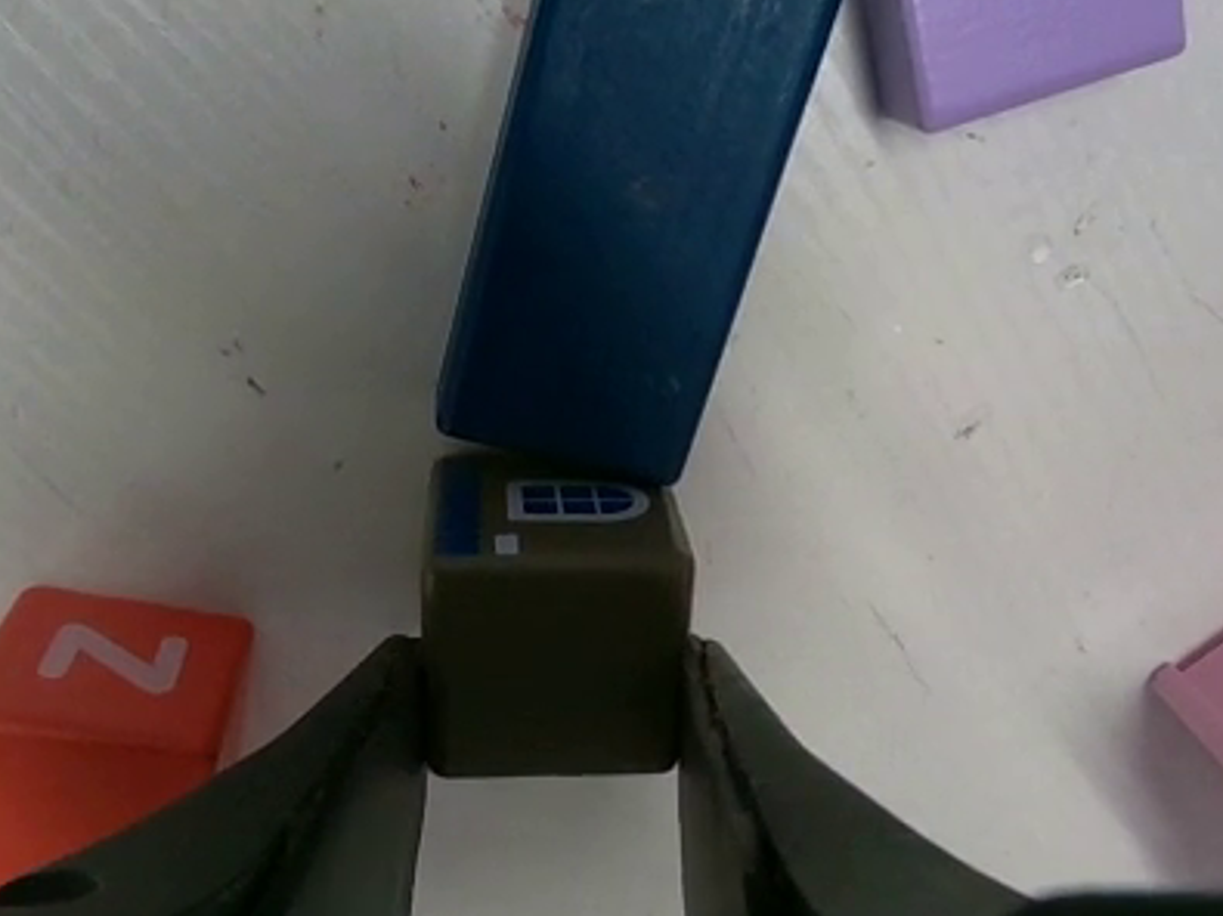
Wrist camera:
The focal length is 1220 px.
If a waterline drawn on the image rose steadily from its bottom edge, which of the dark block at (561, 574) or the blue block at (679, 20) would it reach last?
The blue block.

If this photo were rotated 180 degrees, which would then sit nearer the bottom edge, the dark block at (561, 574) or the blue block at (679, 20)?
The blue block.

